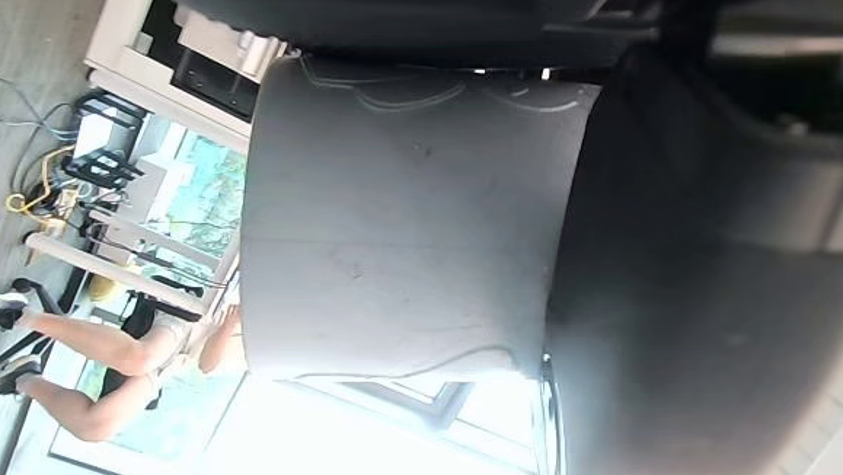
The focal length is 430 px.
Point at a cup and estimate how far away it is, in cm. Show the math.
Pixel: (405, 232)
Edge pixels: (244, 214), (556, 241)
Apparent size = √((556 − 244)² + (241 − 214)²) = 313 px
True size ≈ 5.0 cm
Depth = focal length × true size ÷ apparent size = 430 × 5.0 ÷ 313 = 6.9 cm
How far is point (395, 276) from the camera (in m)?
0.073
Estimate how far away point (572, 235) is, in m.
0.065
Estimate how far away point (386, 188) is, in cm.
7.1
